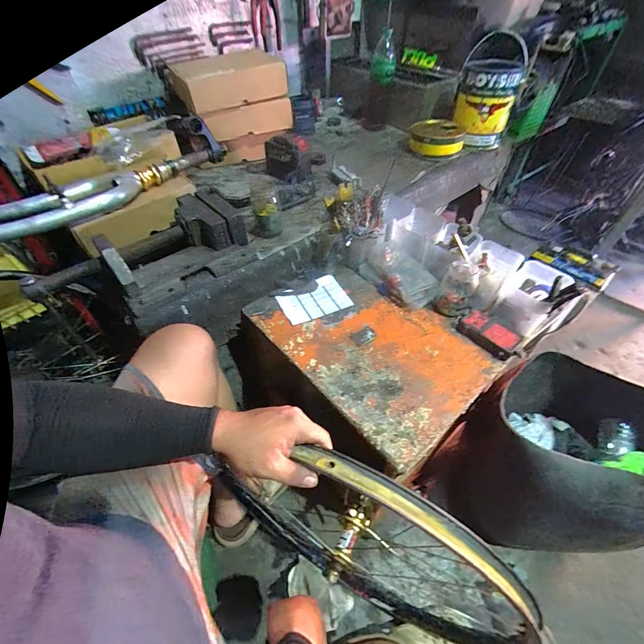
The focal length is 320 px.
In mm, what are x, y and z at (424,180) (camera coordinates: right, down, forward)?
(292, -403, 919)

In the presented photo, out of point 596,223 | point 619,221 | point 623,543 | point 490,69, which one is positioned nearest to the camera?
point 623,543

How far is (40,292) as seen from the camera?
0.529 metres

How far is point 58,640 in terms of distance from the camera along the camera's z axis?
0.213 meters

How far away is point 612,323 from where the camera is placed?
1250 mm

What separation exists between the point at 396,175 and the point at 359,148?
29.8 cm

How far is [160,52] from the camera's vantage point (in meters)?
0.898

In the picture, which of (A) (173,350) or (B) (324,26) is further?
(B) (324,26)

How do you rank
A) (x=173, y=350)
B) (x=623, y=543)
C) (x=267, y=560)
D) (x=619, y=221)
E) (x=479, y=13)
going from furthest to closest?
(x=619, y=221) > (x=479, y=13) > (x=267, y=560) > (x=623, y=543) > (x=173, y=350)

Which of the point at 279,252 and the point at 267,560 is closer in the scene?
the point at 279,252

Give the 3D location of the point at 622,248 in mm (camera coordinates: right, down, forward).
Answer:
(1407, -345, 1514)

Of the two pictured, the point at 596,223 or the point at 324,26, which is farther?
the point at 596,223

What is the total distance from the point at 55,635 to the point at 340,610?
0.677 metres

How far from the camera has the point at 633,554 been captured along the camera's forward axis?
2.546 ft

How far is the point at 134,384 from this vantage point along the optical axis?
49.3 centimetres

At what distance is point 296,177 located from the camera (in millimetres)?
868

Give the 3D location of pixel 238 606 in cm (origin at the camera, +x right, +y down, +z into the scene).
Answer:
(-18.7, 63.5, 72.1)

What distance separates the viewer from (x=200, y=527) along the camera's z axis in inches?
19.24

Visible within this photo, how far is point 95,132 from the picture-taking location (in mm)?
858

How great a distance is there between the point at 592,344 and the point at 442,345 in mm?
945

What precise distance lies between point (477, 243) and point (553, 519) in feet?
1.825

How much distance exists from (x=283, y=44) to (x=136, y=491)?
4.358 feet

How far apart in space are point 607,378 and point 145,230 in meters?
1.034
